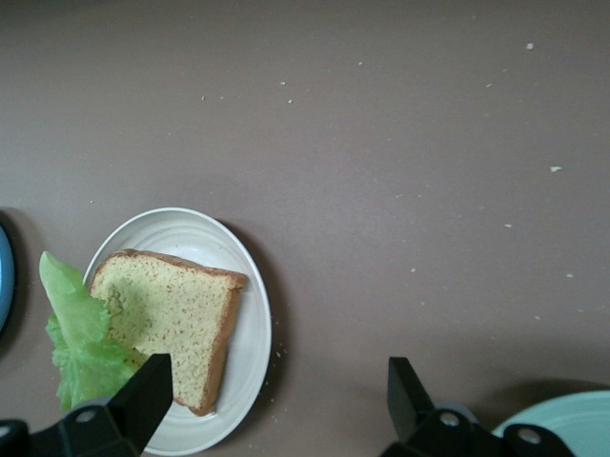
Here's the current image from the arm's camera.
Query: Please report the distance between the lens and the beige plate located at [191, 233]. Use inches.
Result: 12.5 inches.
Query: Please report the distance between the lens and the point at [164, 173]. Use inches.
Result: 13.8 inches.
Query: Please report the distance between the lens and the point at [294, 312]. Use inches.
Result: 11.4 inches.
Query: Please report the distance between the lens and the point at [409, 240]. Use inches.
Result: 10.5 inches.
Query: Please report the distance between the lens and the point at [225, 139]. Use inches.
Result: 13.1 inches.
Query: Please report the distance between the lens and the point at [515, 70]. Use inches.
Result: 10.0 inches.
